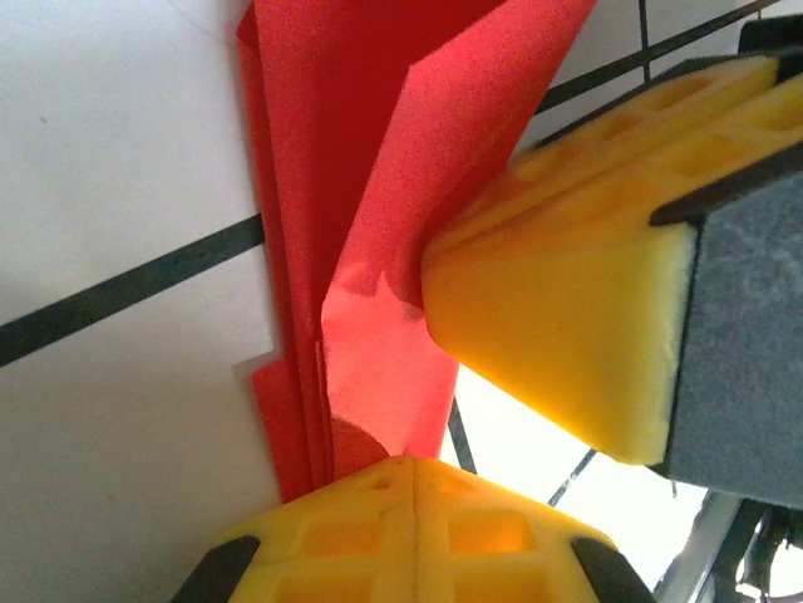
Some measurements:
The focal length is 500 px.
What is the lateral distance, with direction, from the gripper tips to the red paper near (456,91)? The TCP must translate sideways to align with the red paper near (456,91), by 0.3 inches right.
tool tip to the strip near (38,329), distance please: The distance separating the strip near (38,329) from the fingertips is 2.6 inches.
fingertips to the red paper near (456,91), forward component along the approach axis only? Counting only the direction the gripper points, the red paper near (456,91) is ahead of the jaw tips by 0.5 inches.
